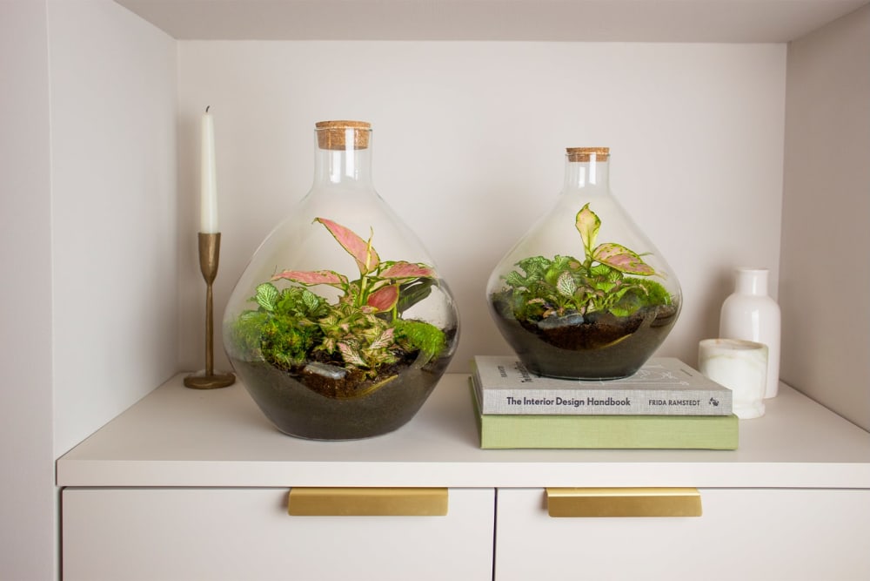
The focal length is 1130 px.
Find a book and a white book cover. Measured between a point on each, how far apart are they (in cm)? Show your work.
Book: at (605, 431), depth ≈ 93.1 cm
White book cover: at (601, 394), depth ≈ 93.8 cm
Offset across the image ≈ 3.0 cm
Depth offset = 93.8 − 93.1 = 0.7 cm
Straight-line distance = √(offset across the image² + depth offset²) = √(3.0² + 0.7²) = 3.1 cm
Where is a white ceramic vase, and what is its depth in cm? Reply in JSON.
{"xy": [754, 319], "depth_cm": 110.1}
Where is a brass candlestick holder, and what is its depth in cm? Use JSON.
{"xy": [209, 275], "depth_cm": 111.2}
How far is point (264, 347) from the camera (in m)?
0.903
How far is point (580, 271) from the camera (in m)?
0.958
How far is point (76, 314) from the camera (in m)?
0.932
